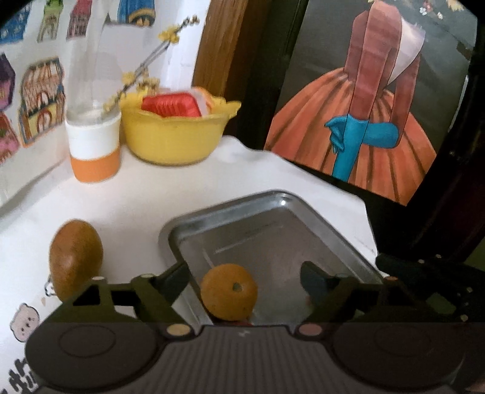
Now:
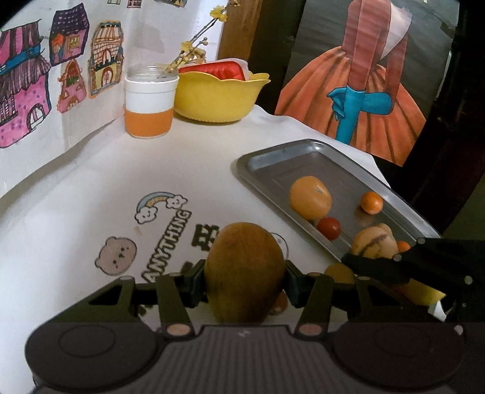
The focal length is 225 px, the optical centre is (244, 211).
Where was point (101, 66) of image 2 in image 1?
[35, 111]
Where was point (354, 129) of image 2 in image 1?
[354, 164]
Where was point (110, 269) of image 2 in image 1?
[20, 336]
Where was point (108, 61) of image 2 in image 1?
[44, 103]
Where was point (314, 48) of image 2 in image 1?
[311, 70]
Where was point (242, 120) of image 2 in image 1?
[205, 160]
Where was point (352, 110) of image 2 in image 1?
[353, 142]
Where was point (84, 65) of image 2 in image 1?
[13, 115]
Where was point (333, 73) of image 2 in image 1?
[333, 99]
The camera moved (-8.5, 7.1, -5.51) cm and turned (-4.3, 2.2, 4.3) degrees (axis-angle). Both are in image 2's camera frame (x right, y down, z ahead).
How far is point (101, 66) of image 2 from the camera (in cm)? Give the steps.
In image 1: (35, 111)
Lens distortion: too large to triangulate
Estimated depth ≈ 19.5 cm
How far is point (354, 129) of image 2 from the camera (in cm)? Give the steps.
In image 1: (354, 164)
Lens distortion: too large to triangulate
Estimated depth ≈ 72.8 cm
